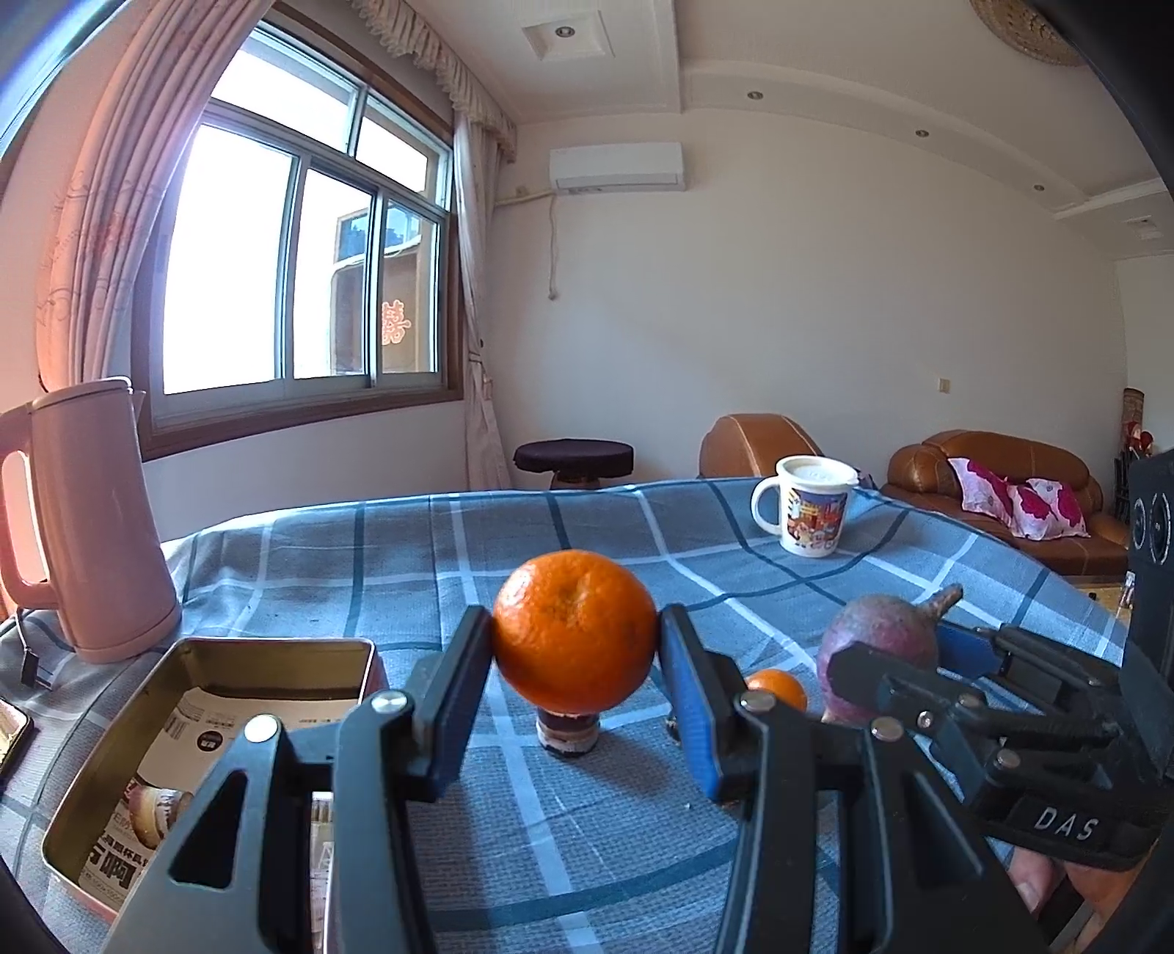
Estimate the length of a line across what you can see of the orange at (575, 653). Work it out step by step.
Real size ≈ 4.4 cm
Edges: (575, 550), (575, 715)
Size in pixels = 715 − 550 = 165 px
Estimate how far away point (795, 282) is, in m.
2.142
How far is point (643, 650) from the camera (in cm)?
11.0
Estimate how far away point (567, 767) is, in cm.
20.4
